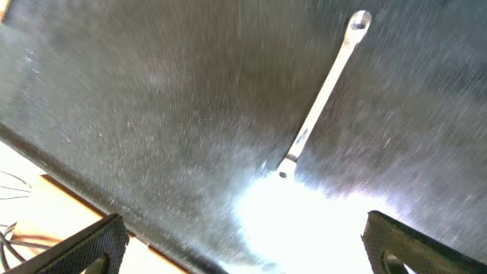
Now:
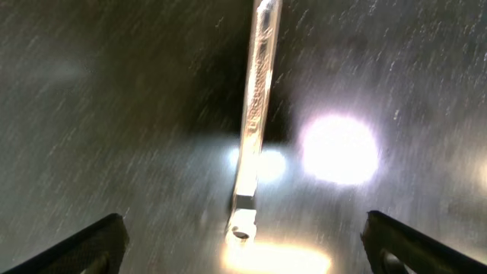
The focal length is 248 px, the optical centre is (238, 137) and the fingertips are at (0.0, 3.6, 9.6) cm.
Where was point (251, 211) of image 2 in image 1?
[294, 163]
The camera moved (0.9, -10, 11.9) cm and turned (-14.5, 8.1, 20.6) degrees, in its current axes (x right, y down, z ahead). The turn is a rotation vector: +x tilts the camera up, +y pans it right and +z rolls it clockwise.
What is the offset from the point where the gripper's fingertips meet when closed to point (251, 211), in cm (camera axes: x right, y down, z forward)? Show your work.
Match in image 1: (294, 163)
Lens distortion: small
With the camera's turn undone = (294, 163) rotated by (14.5, -8.1, -20.6) degrees = (253, 86)
Shift in y = 86 - 211 = -125 px
Pixels from centre = 86 - 137 = -51 px
Depth = (focal length * move down - pixels from centre * move ahead) / shift = (248 * (-10) - (-51) * 11.9) / (-125) = (-2480 - (-606.9)) / (-125) = -1873.1 / (-125) = 15.0 cm
Right of the camera = (x - centre x) * depth / focal length = (251 - 238) * 15.0 / 248 = 0.8 cm
Down from the camera = (y - centre y) * depth / focal length = (211 - 137) * 15.0 / 248 = 4.5 cm
From the fingertips = (right, down, depth) - fingertips = (0.8, 4.5, 15.0) - (0.0, 3.6, 9.6) = (0.8, 0.9, 5.4) cm
Between the fingers? no
